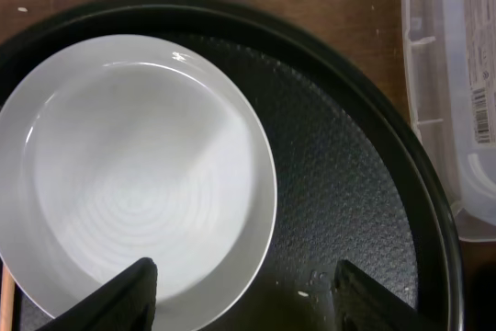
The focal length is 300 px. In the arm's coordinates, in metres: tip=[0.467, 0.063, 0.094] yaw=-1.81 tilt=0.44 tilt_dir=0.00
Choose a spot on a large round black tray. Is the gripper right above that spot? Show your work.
Large round black tray: at (360, 189)
Spot straight below the gripper: (258, 224)
Offset right in the picture ≈ 0.061 m
Offset up in the picture ≈ 0.020 m
Picture right, in the arm's axes = (cos(yaw), sin(yaw)) = (cos(-1.81), sin(-1.81)) = (-0.237, -0.972)
Picture up, in the arm's axes = (-sin(yaw), cos(yaw)) = (0.972, -0.237)
Move = offset right · picture right + offset up · picture up = 0.061 · (-0.237, -0.972) + 0.020 · (0.972, -0.237) = (0.005, -0.064) m
Target = tip + move = (0.467, 0.063) + (0.005, -0.064) = (0.472, -0.001) m
Distance to move = √(0.005² + (-0.064)²) = 0.064 m
Lined up (within 0.02 m)? 0.064 ≥ 0.02, so no
